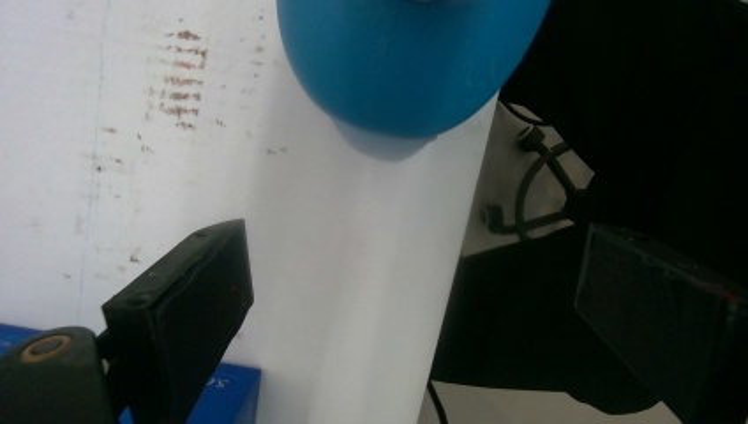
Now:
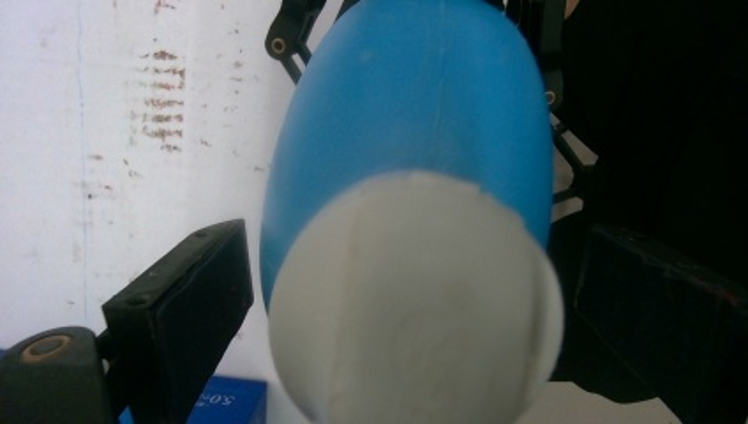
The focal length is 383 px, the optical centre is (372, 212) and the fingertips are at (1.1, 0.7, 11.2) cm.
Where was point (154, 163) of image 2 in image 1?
[167, 139]
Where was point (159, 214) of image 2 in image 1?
[168, 191]
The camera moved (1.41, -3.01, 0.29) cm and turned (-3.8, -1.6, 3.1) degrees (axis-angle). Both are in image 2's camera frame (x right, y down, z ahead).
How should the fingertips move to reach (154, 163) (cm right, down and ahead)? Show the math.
In image 1: (167, 139)
Lens distortion: small
With the camera's turn undone = (167, 139) rotated by (3.8, 1.6, -3.1) degrees = (174, 125)
Parallax in y = 125 − 163 = -38 px
Pixels from centre = 125 − 212 = -87 px
Depth = (focal length × move down − pixels from centre × move ahead) / parallax = (383 × (-3.01) − (-87) × 0.29) / (-38) = (-1152.83 − (-25.23)) / (-38) = -1127.6 / (-38) = 29.7 cm
Right of the camera ≈ -17.1 cm
Down from the camera ≈ -3.8 cm
Offset = (right, down, depth) − fingertips = (-17.1, -3.8, 29.7) − (1.1, 0.7, 11.2) = (-18.2, -4.5, 18.5) cm
If I closed now, would that point be between the fingertips? no
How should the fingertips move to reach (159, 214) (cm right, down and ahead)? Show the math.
In image 1: (168, 191)
Lens distortion: small
With the camera's turn undone = (168, 191) rotated by (3.8, 1.6, -3.1) degrees = (179, 177)
Parallax in y = 177 − 214 = -37 px
Pixels from centre = 177 − 212 = -35 px
Depth = (focal length × move down − pixels from centre × move ahead) / parallax = (383 × (-3.01) − (-35) × 0.29) / (-37) = (-1152.83 − (-10.15)) / (-37) = -1142.68 / (-37) = 30.9 cm
Right of the camera ≈ -17.4 cm
Down from the camera ≈ 0.2 cm
Offset = (right, down, depth) − fingertips = (-17.4, 0.2, 30.9) − (1.1, 0.7, 11.2) = (-18.5, -0.5, 19.7) cm
If I closed now, would that point be between the fingertips? no
